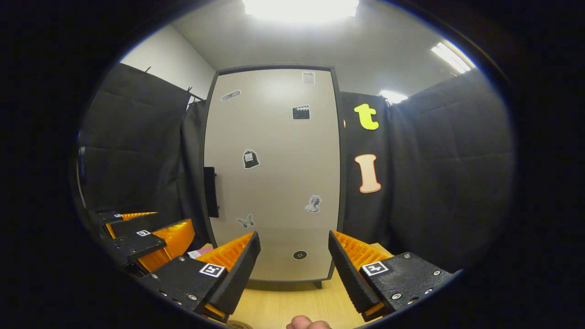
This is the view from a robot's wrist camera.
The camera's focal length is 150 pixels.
**Question:** the depth at the spot at pixel (359, 145)?
**Answer:** 101.9 centimetres.

**Question:** Find how much deeper the spot at pixel (364, 209) is than the spot at pixel (286, 187) in this image.
**Answer:** 58.2 centimetres.

**Question:** From where the camera stands, is the spot at pixel (319, 236) or the spot at pixel (353, 161) closer?
**Answer:** The spot at pixel (319, 236).

**Question:** Tell me the distance from the viewpoint to the spot at pixel (188, 91).
**Answer:** 96.8 centimetres.

**Question:** From the spot at pixel (188, 91), how far is the spot at pixel (319, 236)?
**Answer:** 167.9 centimetres.

**Question:** Looking at this photo, what's the depth of the spot at pixel (350, 133)?
**Answer:** 104.7 centimetres.

